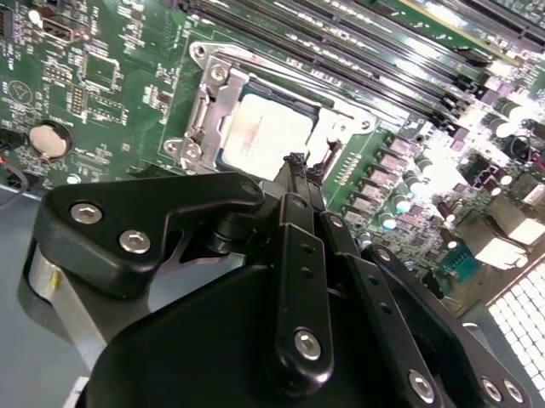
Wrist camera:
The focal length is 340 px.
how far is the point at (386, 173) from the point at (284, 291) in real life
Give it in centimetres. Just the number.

13.9

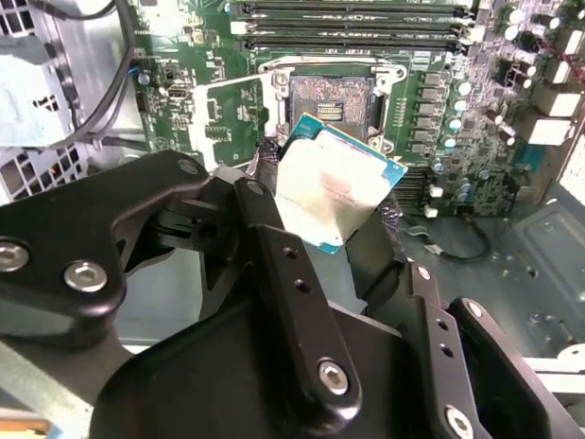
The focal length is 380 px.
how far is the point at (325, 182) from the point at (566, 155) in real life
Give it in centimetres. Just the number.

21.2

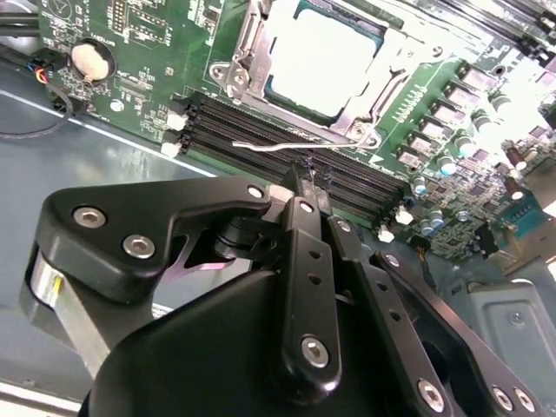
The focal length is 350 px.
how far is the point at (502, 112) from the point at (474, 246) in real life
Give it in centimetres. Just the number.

10.4

